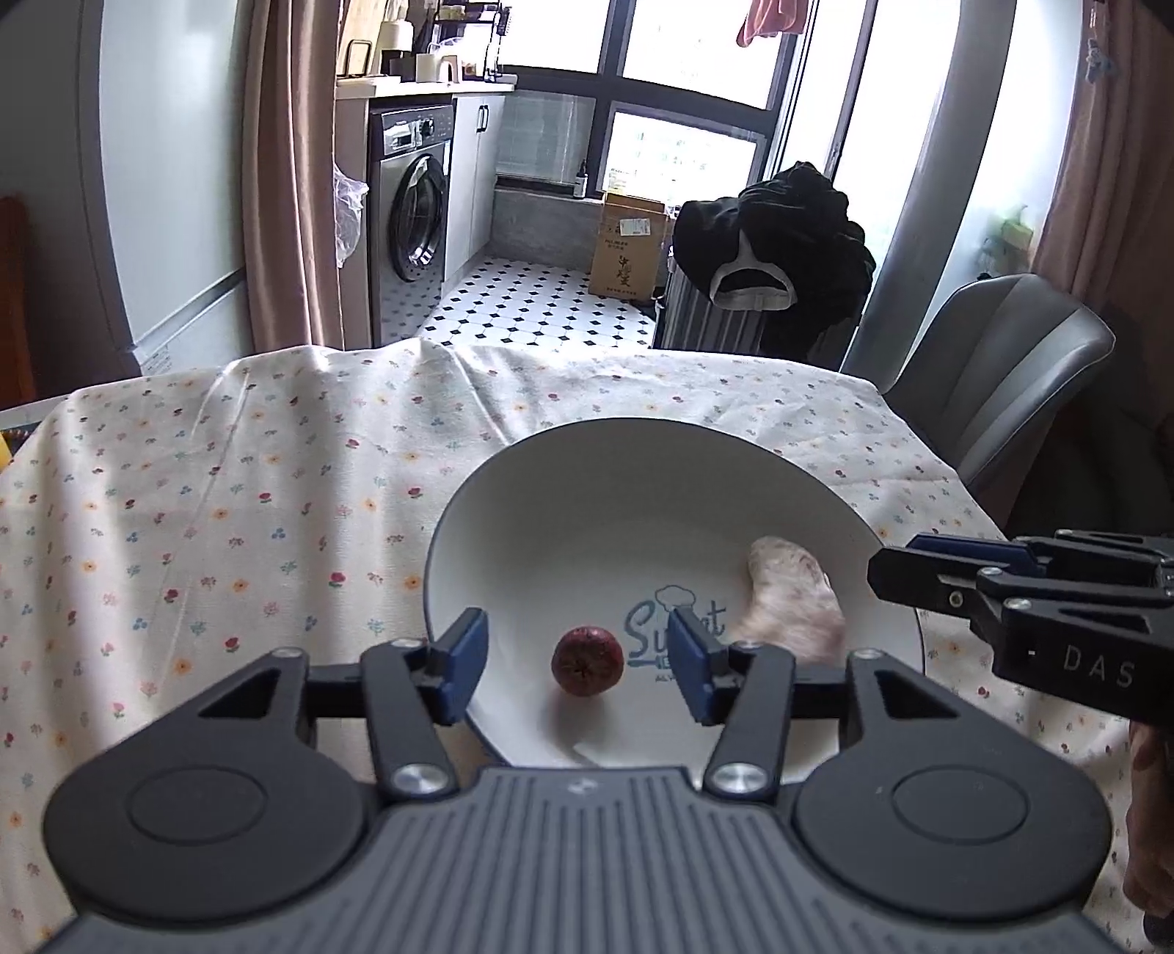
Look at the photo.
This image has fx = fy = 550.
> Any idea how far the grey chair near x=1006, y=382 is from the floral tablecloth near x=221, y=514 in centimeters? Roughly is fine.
roughly 117 centimeters
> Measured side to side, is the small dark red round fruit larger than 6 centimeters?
no
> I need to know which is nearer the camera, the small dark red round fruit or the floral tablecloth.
The small dark red round fruit sits closer.
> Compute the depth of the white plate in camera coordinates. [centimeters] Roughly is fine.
It's about 27 centimeters away.
